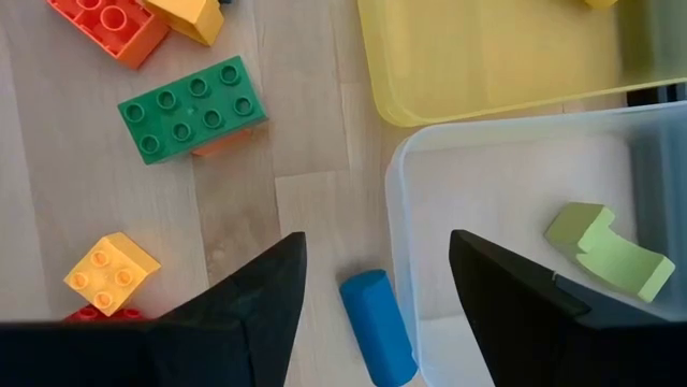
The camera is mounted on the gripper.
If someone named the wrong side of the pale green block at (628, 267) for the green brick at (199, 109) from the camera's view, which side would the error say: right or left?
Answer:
right
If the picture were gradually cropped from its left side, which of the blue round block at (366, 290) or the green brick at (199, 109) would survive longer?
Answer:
the blue round block
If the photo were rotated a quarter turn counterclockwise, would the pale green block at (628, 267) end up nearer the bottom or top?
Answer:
top
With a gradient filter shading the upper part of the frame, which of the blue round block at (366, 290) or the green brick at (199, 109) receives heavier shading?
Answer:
the green brick
